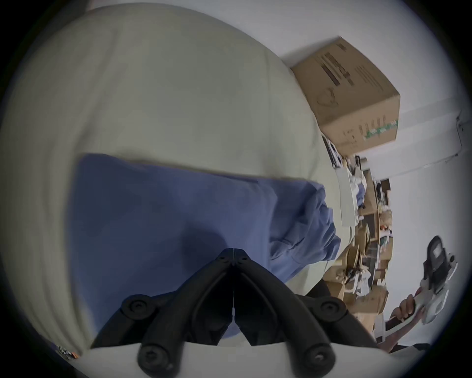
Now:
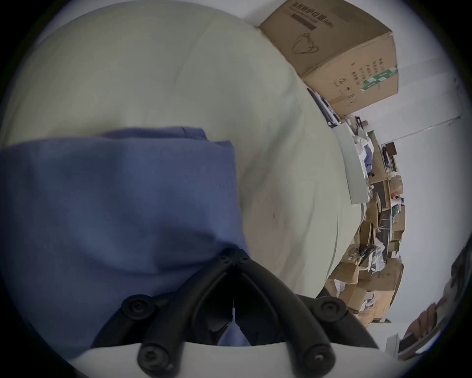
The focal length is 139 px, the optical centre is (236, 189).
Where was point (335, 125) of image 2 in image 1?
[338, 167]
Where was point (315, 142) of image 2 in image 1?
[323, 181]
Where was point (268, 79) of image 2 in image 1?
[303, 135]
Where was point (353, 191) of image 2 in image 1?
[344, 217]
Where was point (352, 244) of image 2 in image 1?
[340, 264]
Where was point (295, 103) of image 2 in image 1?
[315, 153]
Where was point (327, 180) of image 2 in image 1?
[328, 206]
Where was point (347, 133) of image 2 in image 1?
[345, 173]
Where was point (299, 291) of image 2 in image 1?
[310, 272]
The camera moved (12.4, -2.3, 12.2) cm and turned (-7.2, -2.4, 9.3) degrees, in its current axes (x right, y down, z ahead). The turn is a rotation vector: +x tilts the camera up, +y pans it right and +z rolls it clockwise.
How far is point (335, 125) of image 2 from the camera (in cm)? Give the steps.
Same point in image 1: (338, 167)
Lens distortion: too large to triangulate
Depth by eye ~ 39.1 cm
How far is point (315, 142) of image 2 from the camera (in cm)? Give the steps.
Same point in image 1: (323, 181)
Lens distortion: too large to triangulate
Depth by eye ~ 25.6 cm
